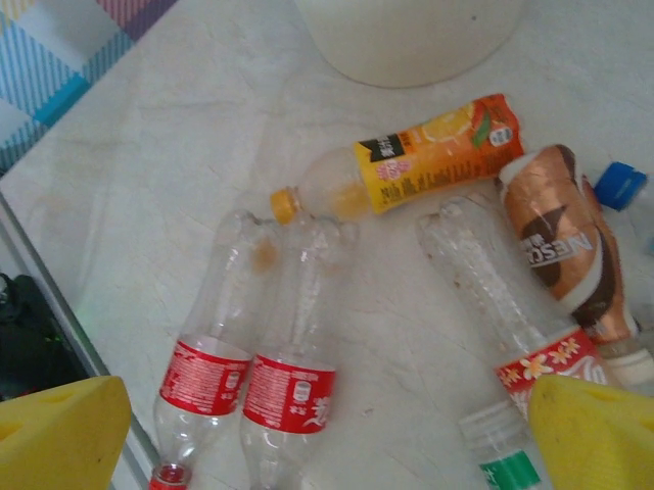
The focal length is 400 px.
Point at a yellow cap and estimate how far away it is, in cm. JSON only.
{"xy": [285, 205], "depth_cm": 33.8}
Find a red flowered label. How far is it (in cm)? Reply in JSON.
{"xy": [550, 363], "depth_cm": 23.9}
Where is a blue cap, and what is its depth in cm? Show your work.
Position in the image: (620, 186)
Opposite edges: (603, 173), (634, 197)
Size in the image = √((634 - 603)² + (197 - 173)²) = 39 px
Real size ≈ 2.6 cm
Depth = focal length × real size / size in the image = 400 × 2.6 / 39 = 26.7 cm
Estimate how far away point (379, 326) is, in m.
0.332
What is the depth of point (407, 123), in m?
0.378
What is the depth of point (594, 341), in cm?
26.2
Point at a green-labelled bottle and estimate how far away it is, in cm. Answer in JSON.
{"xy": [508, 473], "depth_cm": 24.3}
